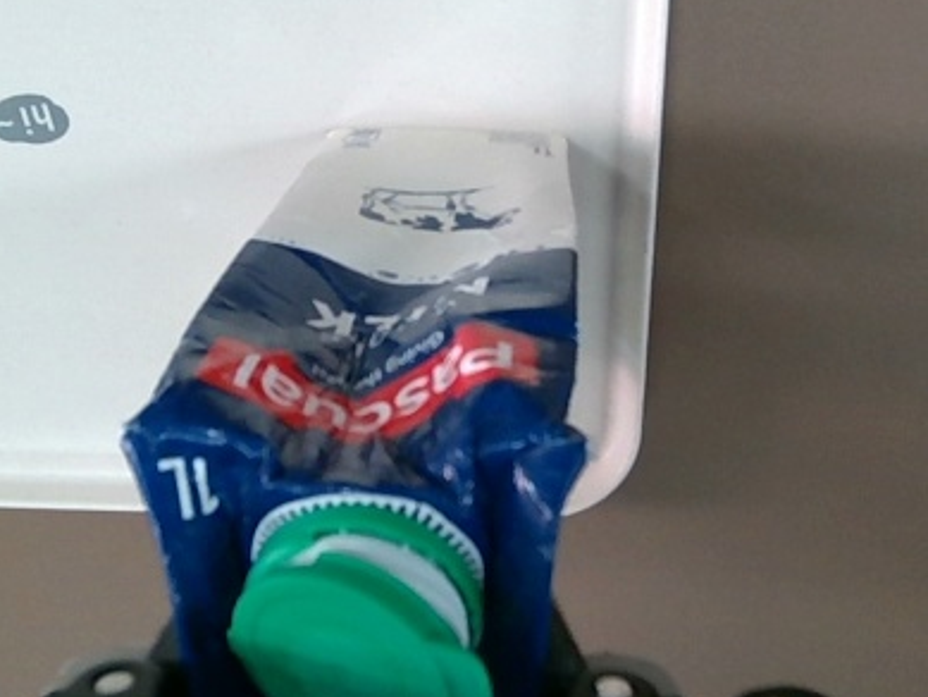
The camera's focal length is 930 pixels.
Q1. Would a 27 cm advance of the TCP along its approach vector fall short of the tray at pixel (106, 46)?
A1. No.

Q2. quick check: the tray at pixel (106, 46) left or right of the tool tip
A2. Left.

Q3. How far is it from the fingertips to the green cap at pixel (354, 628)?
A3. 5.4 cm.

